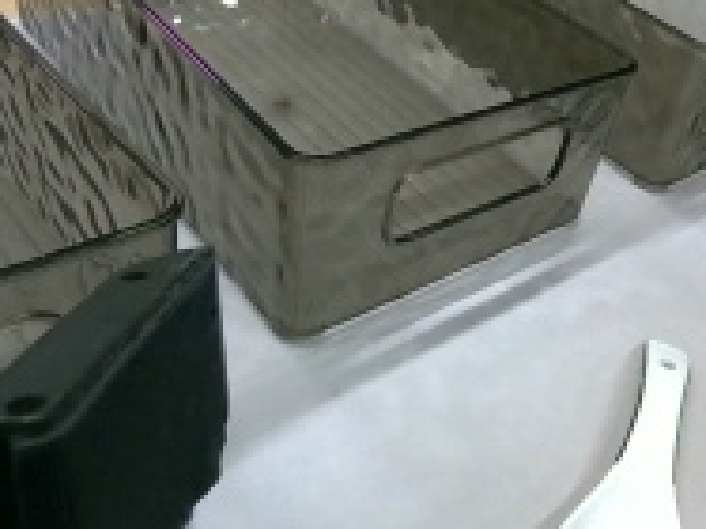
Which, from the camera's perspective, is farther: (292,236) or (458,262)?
(458,262)

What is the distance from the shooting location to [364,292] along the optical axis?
28.5cm

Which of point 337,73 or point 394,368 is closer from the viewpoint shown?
point 394,368

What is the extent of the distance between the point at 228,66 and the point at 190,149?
13.3 centimetres

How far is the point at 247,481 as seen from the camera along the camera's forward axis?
0.241 m

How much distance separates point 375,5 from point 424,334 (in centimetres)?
21.1

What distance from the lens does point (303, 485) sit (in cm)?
24.2

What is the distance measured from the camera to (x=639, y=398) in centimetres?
26.4

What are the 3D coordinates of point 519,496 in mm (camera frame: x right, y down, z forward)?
(50, 70, 244)

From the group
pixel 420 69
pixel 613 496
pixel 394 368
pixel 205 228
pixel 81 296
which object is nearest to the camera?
pixel 81 296

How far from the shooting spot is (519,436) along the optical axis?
26.0cm

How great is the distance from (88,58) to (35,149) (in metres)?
0.079

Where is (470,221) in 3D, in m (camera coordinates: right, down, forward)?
(0.043, -0.016, 0.295)

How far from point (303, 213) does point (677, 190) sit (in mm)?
214

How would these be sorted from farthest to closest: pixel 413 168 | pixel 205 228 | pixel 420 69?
pixel 420 69
pixel 205 228
pixel 413 168

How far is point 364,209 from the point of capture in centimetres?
25.5

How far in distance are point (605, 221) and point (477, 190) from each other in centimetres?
5.8

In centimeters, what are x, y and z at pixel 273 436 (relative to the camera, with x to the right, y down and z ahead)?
(-2.3, 5.1, 25.4)

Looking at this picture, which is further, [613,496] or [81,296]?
[613,496]

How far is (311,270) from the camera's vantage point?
0.860ft

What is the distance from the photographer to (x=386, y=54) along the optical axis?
433 millimetres

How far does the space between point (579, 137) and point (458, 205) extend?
6.2 cm

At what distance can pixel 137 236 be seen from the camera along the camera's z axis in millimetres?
201
